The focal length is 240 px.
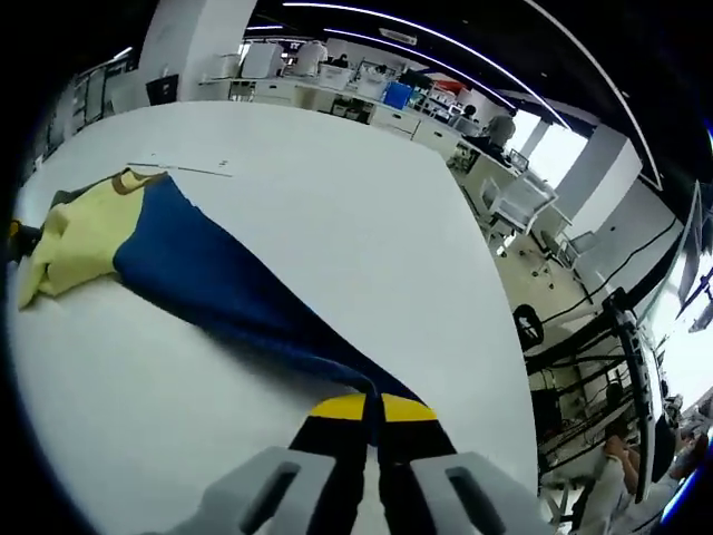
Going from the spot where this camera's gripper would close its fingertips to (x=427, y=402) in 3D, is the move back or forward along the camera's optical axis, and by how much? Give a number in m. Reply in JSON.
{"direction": "forward", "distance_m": 0.051}

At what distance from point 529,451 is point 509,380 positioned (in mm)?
96

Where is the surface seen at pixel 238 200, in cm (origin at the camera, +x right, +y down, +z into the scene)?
(-16.7, -11.0, 25.4)

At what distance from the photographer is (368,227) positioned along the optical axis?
0.301m

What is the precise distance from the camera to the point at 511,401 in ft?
0.666

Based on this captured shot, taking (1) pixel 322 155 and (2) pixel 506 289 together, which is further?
(2) pixel 506 289

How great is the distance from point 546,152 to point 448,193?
5.189 metres

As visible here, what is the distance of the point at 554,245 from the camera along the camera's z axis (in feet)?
7.031

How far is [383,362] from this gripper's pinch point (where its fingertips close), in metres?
0.064

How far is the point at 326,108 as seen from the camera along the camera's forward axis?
3362mm

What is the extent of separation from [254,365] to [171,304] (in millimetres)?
92

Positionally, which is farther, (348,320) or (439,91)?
(439,91)

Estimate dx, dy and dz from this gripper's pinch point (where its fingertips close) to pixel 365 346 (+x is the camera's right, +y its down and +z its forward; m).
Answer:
(-0.014, -0.004, 0.067)

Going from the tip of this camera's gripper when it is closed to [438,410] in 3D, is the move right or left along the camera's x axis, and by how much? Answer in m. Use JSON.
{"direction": "right", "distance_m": 0.048}

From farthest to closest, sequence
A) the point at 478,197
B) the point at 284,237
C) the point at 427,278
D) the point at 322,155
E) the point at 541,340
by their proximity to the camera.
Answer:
the point at 478,197 > the point at 541,340 > the point at 322,155 > the point at 427,278 > the point at 284,237

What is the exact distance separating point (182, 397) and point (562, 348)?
2.063ft

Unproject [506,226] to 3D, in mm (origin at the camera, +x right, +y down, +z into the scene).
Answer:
(1534, -654, 2255)

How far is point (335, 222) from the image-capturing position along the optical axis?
285 millimetres

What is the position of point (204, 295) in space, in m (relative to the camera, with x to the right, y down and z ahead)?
(-0.133, 0.009, 0.157)

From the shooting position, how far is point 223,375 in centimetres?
13.8

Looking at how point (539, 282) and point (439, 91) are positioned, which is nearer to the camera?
point (539, 282)

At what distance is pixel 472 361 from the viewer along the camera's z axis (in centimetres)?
22.2

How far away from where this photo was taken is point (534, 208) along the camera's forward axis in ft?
5.632

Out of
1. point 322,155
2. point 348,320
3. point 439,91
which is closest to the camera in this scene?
point 348,320

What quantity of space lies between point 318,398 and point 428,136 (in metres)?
2.236

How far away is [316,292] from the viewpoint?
0.212 m

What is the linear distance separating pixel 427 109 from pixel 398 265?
5964 mm
